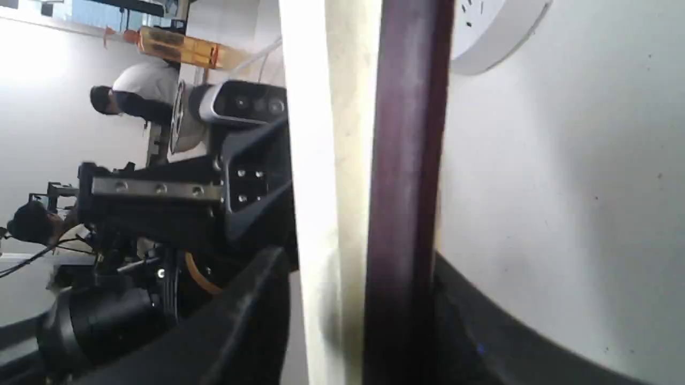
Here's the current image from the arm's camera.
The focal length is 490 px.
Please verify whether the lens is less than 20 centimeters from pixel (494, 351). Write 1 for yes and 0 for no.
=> 1
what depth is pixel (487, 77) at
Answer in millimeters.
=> I'd say 346 millimeters.
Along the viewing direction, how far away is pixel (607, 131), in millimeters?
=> 258 millimeters, roughly.
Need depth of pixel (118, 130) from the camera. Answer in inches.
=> Estimated at 134.5 inches.
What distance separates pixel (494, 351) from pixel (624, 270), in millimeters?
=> Just about 208 millimeters.
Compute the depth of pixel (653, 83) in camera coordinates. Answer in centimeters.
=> I'd estimate 23.8 centimeters.
